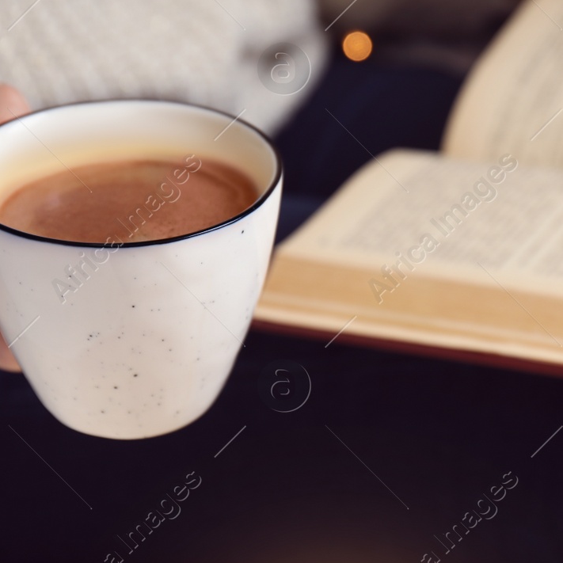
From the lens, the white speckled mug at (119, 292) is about 368 millimetres away.
